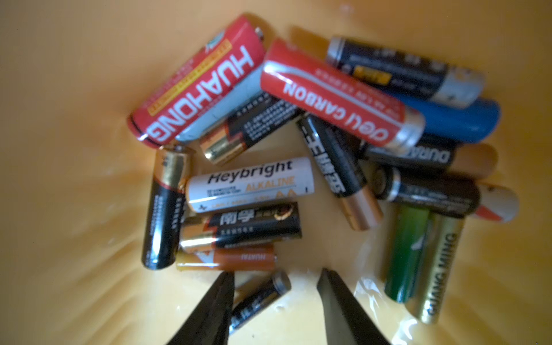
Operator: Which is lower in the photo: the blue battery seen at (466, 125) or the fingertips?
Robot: The fingertips
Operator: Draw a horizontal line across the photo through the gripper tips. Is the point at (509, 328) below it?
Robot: Yes
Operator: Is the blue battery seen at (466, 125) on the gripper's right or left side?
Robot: right
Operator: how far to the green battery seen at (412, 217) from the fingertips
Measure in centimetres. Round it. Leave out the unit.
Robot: 7
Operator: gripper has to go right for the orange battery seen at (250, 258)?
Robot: No
